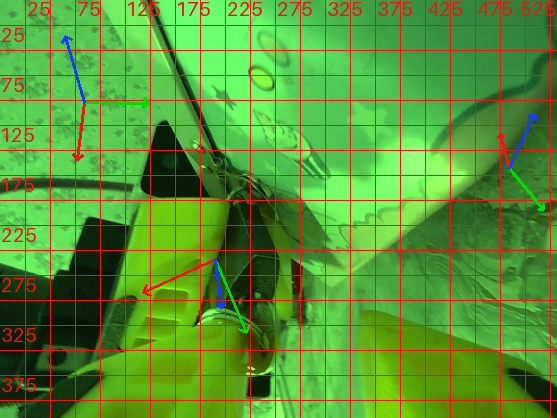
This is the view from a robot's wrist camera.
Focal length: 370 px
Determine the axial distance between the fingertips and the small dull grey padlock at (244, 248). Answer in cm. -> 1.2
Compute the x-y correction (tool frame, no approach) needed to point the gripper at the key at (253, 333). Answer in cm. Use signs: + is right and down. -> -1.3, 0.0
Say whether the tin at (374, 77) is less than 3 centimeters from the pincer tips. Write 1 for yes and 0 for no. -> 0
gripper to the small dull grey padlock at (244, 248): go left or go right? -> left
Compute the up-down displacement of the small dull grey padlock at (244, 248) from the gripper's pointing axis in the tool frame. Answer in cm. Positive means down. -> -1.7
